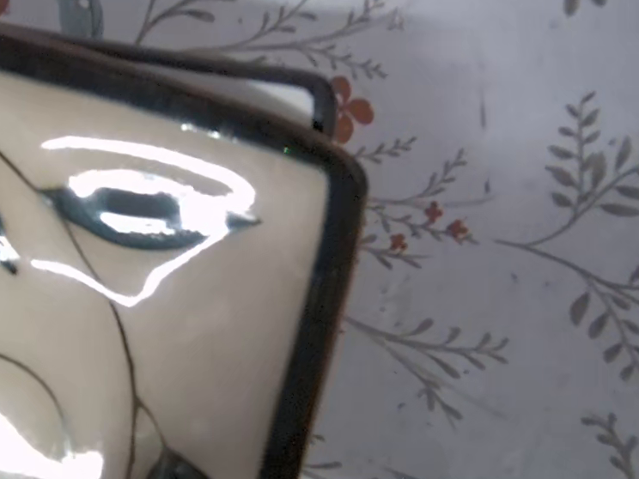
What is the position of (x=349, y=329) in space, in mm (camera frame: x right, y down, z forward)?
(6, 21, 143)

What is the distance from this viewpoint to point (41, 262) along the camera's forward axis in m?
0.101

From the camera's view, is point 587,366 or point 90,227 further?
point 587,366

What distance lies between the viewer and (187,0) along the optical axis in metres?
0.140

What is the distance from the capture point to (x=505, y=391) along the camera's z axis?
14.4 cm

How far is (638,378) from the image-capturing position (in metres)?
0.146

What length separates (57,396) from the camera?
0.336ft

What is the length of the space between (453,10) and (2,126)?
0.101 meters

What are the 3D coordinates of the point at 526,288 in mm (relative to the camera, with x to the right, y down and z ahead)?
(45, 11, 144)

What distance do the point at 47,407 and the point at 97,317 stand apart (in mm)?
20

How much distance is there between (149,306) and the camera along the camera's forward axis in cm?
10.0

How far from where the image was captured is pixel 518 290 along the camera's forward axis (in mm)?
144

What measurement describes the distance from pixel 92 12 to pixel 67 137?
55 millimetres

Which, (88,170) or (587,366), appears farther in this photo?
(587,366)

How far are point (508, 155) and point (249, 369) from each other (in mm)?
79

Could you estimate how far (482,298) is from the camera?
144 millimetres
